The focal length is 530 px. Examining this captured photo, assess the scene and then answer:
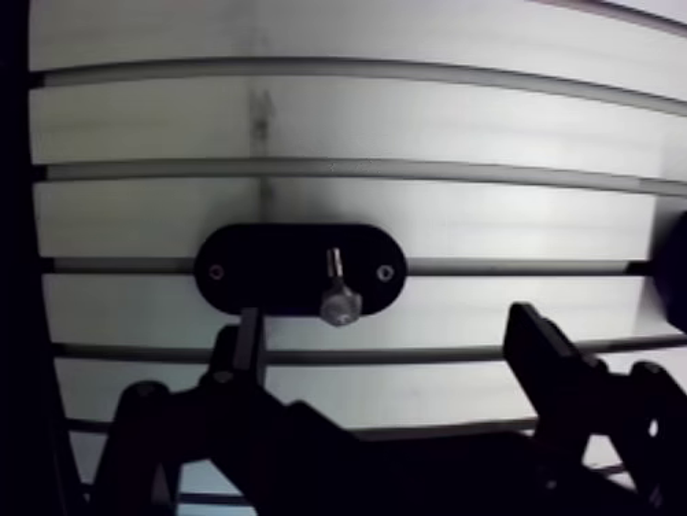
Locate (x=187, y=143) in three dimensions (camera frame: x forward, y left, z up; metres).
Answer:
(0.244, 0.075, 0.056)

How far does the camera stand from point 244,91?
241 mm

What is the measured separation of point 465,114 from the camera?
0.835 feet

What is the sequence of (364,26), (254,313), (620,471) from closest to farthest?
(254,313) → (364,26) → (620,471)

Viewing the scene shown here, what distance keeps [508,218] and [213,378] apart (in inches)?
7.70

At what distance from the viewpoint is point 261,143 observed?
24.8 centimetres

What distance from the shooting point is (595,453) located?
31.9 centimetres

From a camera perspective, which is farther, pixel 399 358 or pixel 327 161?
pixel 399 358

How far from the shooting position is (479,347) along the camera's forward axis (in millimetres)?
291

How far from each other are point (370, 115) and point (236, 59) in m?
0.071

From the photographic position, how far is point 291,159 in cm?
25.6

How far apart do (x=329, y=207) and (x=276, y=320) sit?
2.52 inches

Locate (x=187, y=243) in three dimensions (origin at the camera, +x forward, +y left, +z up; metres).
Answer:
(0.256, 0.078, 0.007)

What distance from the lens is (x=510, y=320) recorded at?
0.171 meters

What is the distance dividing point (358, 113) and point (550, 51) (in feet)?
0.365

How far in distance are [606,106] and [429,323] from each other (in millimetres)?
158

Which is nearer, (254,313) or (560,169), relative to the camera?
(254,313)

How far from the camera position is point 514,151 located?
261mm

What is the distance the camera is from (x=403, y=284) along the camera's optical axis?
26.1cm

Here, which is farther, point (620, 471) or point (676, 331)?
point (620, 471)

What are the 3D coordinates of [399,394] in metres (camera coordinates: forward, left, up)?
(0.288, -0.032, -0.076)

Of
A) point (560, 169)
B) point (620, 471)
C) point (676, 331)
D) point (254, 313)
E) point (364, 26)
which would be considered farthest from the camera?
point (620, 471)

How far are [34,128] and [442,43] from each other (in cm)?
21.2
